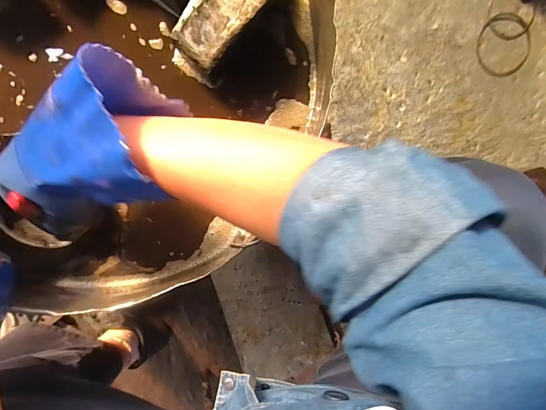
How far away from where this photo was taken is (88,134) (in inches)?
8.09

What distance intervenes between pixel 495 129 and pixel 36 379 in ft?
3.535

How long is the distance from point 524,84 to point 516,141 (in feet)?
0.475

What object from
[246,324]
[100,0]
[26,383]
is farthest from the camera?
[246,324]

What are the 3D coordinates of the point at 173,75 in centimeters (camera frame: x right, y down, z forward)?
(-13.2, -16.9, 44.1)

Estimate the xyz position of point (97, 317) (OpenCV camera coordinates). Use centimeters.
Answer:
(-36.5, 23.5, 65.6)

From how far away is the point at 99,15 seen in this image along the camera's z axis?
429 millimetres

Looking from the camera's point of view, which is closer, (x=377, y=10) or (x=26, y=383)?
(x=26, y=383)

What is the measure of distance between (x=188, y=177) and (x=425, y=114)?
807 mm

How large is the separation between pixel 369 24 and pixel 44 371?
2.976 ft

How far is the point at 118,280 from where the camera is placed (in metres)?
0.445

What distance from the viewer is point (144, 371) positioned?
0.785 meters

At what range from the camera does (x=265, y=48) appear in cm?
45.8

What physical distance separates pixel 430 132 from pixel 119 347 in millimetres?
862

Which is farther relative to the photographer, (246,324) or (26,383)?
(246,324)

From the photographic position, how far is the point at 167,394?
789mm

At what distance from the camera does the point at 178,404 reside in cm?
79.0

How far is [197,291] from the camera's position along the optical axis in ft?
2.528

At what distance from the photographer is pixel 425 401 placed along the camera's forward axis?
117 millimetres

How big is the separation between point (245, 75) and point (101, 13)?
19.6 centimetres

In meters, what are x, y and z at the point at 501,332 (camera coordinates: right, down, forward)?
(0.092, 0.052, 0.133)

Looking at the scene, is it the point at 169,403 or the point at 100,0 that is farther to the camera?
the point at 169,403

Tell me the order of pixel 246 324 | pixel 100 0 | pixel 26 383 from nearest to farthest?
1. pixel 26 383
2. pixel 100 0
3. pixel 246 324
